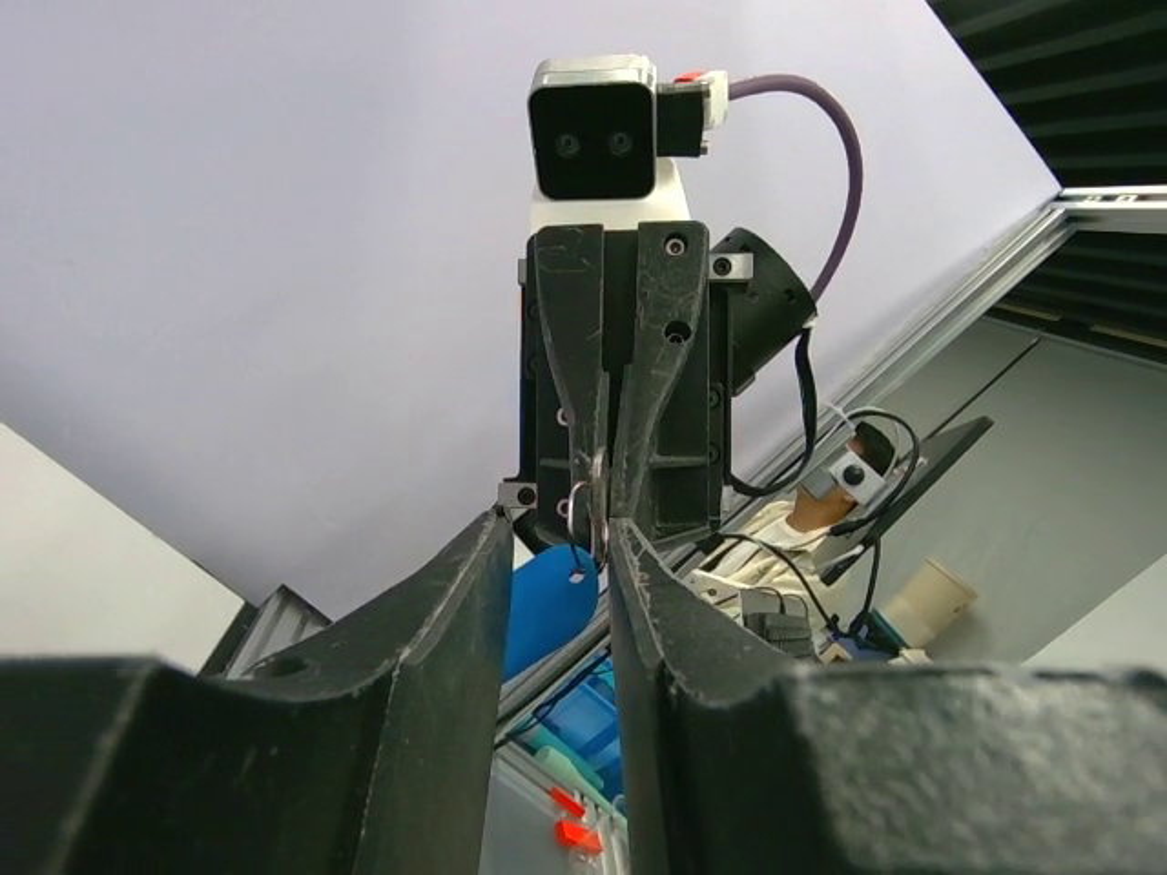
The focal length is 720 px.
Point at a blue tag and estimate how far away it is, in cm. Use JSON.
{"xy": [553, 591], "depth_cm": 14.0}
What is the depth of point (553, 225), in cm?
25.0
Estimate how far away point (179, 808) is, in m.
0.037
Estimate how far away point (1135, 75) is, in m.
2.145
